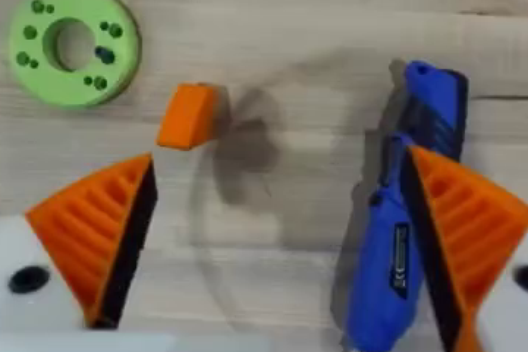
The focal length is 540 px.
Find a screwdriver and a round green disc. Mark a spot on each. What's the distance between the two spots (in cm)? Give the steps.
Screwdriver: pixel (430, 125), depth ≈ 35.8 cm
Round green disc: pixel (65, 3), depth ≈ 37.5 cm
Offset in the image plane ≈ 26.4 cm
Depth offset = 37.5 - 35.8 = 1.7 cm
Straight-line distance = sqrt(offset in the image plane^2 + depth offset^2) = sqrt(26.4^2 + 1.7^2) = 26.5 cm
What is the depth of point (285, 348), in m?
0.406
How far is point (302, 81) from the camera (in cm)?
39.4
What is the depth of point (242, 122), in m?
0.397
